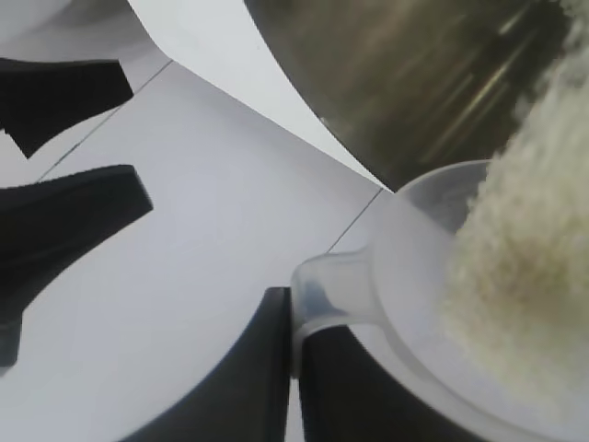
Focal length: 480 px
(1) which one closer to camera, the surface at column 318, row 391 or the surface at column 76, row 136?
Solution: the surface at column 318, row 391
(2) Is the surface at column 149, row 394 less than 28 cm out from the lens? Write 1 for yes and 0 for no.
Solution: 0
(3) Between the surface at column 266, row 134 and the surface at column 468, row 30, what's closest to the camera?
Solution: the surface at column 468, row 30
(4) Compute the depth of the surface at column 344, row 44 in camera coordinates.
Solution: 21.7 cm
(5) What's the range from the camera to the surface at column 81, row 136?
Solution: 77.6 cm
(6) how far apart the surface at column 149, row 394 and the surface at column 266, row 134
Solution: 37.7 cm
